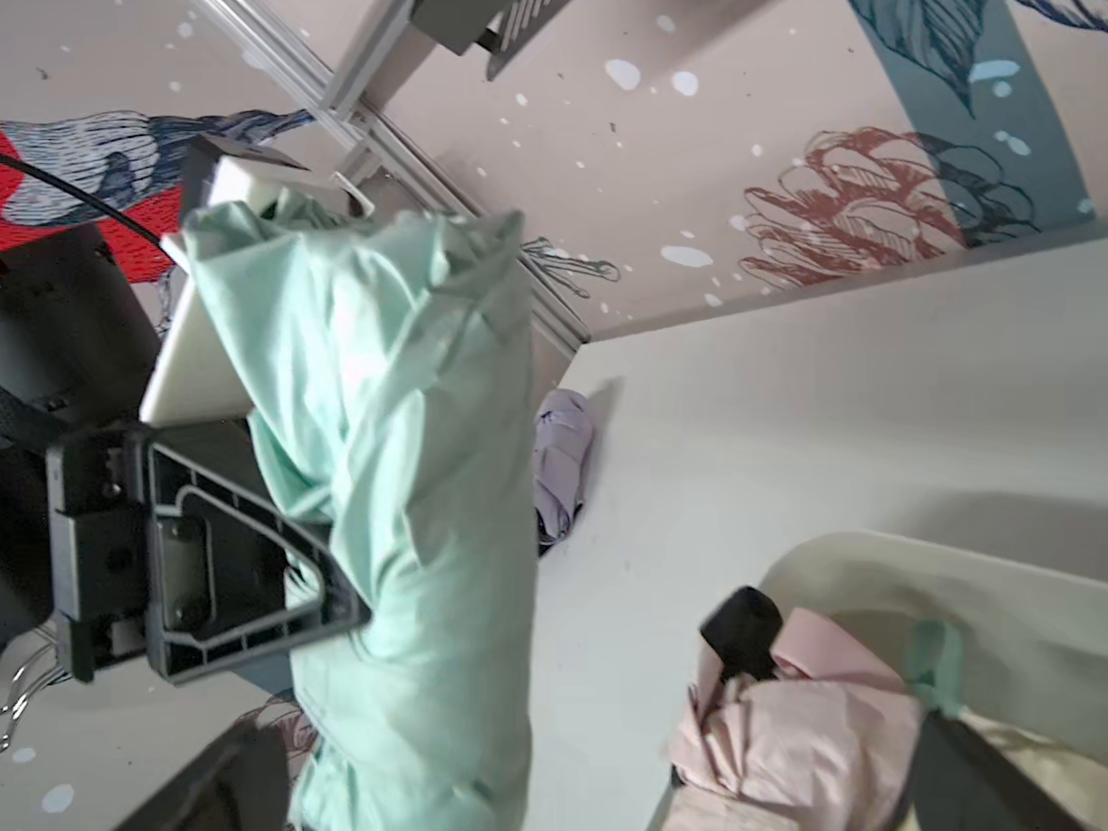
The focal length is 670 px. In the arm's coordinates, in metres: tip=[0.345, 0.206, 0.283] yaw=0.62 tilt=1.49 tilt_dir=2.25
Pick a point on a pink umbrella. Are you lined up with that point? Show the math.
Pink umbrella: at (769, 761)
Going straight down, the gripper lands: below the image
Gap right in the image: about -0.053 m
Gap up in the image: about 0.089 m
Image right, in the arm's axes = (cos(yaw), sin(yaw)) = (cos(0.62), sin(0.62)) = (0.814, 0.581)
Image up, in the arm's axes = (-sin(yaw), cos(yaw)) = (-0.581, 0.814)
Move = gap right * image right + gap up * image up = -0.053 * (0.814, 0.581) + 0.089 * (-0.581, 0.814) = (-0.095, 0.042) m
Target = tip + move = (0.345, 0.206) + (-0.095, 0.042) = (0.250, 0.248) m
Length of the move = sqrt((-0.095)^2 + 0.042^2) = 0.104 m
Lined up (within 0.02 m)? 0.104 >= 0.02, so no
